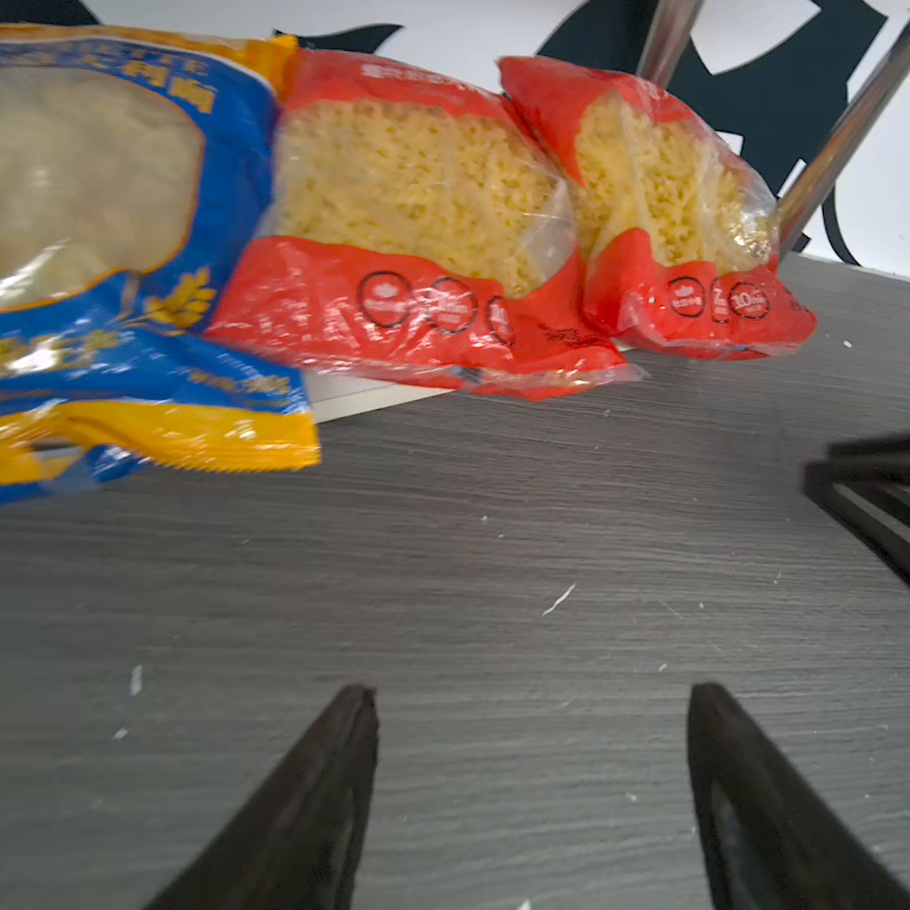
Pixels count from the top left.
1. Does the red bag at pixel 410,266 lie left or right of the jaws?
left
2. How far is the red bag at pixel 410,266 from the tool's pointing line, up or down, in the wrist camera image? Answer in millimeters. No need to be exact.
up: 42
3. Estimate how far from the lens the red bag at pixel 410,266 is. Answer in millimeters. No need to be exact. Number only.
215
